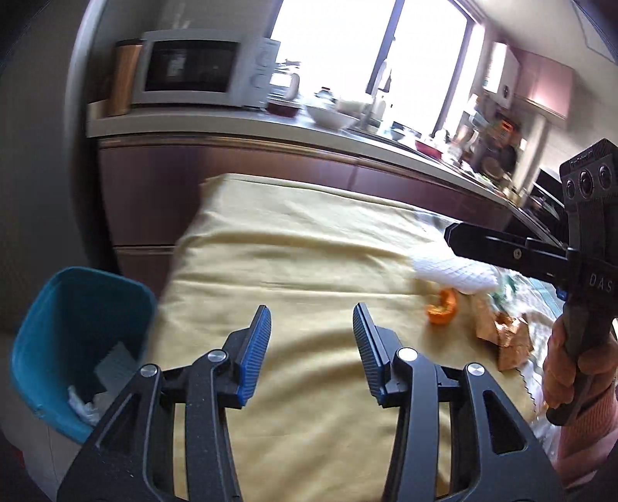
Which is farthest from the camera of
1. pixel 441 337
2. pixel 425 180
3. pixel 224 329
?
pixel 425 180

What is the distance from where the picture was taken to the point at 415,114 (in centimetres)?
137.8

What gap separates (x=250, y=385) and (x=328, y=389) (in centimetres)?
8.8

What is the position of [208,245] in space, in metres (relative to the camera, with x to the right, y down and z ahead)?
(-0.103, -0.004, 0.223)

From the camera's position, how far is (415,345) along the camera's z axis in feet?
0.638

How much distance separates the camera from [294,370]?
5.78 inches

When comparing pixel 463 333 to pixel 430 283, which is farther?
pixel 430 283

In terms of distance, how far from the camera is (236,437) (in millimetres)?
100

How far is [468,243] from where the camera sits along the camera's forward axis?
108 millimetres

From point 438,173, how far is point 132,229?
3.494ft

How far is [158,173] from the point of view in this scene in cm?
46.4

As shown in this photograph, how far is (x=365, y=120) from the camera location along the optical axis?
1071mm

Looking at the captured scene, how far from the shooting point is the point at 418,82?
1.214 meters

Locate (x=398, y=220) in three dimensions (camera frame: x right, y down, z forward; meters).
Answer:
(0.162, -0.055, 0.420)

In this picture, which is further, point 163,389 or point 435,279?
point 435,279

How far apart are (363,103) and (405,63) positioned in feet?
2.030

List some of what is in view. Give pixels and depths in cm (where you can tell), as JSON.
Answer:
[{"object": "blue bin", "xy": [50, 309]}, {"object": "crumpled brown bag", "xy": [502, 336], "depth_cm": 20.7}, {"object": "white foam net", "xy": [452, 270]}, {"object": "orange peel", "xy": [442, 307]}]

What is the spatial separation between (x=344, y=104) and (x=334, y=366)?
1142 mm
